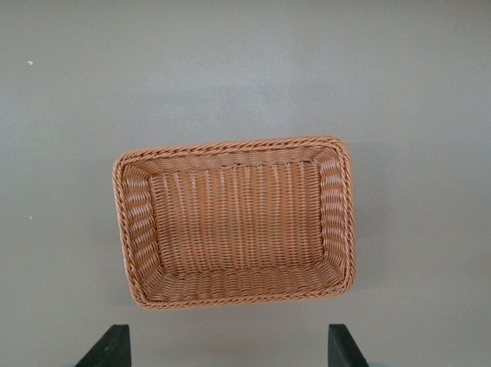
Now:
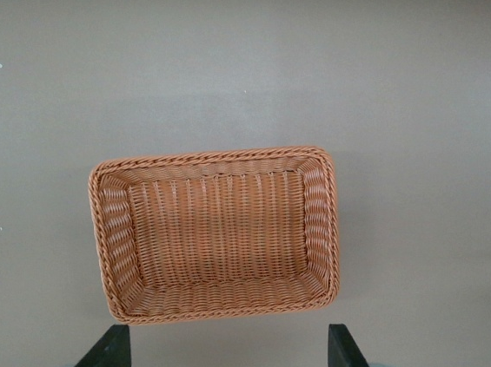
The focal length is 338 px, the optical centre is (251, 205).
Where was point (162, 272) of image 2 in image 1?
[182, 260]
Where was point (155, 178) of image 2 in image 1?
[175, 168]
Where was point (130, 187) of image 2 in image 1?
[151, 178]
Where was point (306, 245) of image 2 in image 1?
[322, 234]
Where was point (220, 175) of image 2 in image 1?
[238, 166]
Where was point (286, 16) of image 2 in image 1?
[302, 9]
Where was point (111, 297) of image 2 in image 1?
[133, 282]
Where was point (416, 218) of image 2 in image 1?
[433, 208]
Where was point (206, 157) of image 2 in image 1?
[224, 147]
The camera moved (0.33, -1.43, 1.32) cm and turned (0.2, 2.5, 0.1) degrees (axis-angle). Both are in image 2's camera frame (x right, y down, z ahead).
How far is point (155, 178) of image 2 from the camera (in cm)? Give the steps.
Match in image 1: (175, 168)
Lens distortion: small
Corrected for the turn = (175, 168) rotated by (-0.2, -2.5, -0.1) degrees = (159, 169)
Shift in y = 169 - 178 = -9 px, too small to triangulate
Depth by eye ~ 50.6 cm
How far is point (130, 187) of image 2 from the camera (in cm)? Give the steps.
Match in image 1: (151, 178)
Lens distortion: small
Corrected for the turn = (151, 178) rotated by (-0.2, -2.5, -0.1) degrees = (135, 179)
Shift in y = 179 - 187 = -8 px, too small to triangulate
Depth by eye ~ 51.6 cm
